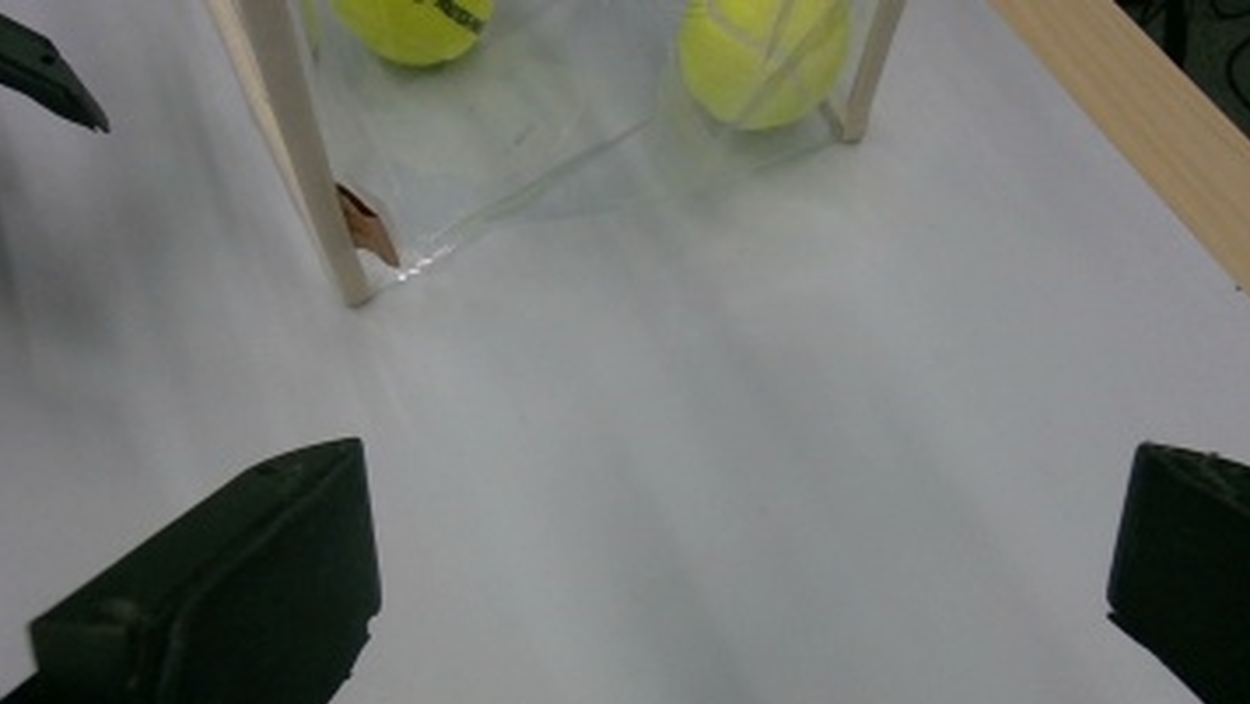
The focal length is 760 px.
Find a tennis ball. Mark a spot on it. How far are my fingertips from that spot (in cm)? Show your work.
Where the fingertips would meet: at (738, 464), depth ≈ 11.2 cm
Tennis ball: at (765, 47), depth ≈ 27.7 cm
Forward = object depth − fingertip depth = 27.7 − 11.2 = 16.5 cm
Right of the fingertips ≈ 2.3 cm
Down from the fingertips ≈ -14.2 cm
Distance = √(forward² + right² + down²) = √(16.5² + 2.3² + (-14.2)²) = 21.9 cm
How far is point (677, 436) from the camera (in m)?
0.27
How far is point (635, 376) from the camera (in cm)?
28.2
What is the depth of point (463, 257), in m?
0.30
